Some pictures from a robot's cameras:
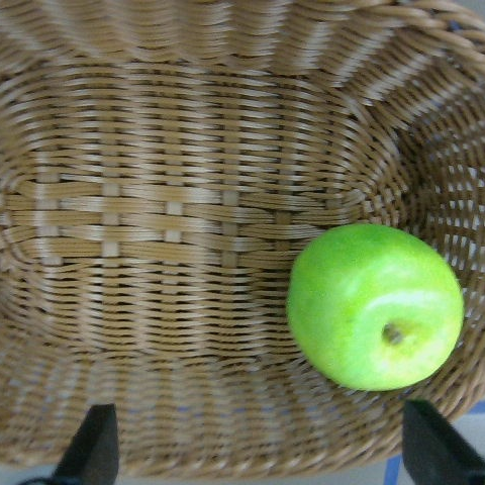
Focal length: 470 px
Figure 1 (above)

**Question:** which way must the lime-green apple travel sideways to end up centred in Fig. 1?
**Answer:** left

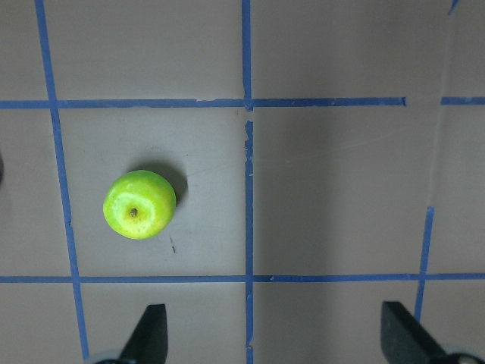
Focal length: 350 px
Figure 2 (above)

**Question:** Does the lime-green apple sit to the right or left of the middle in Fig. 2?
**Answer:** left

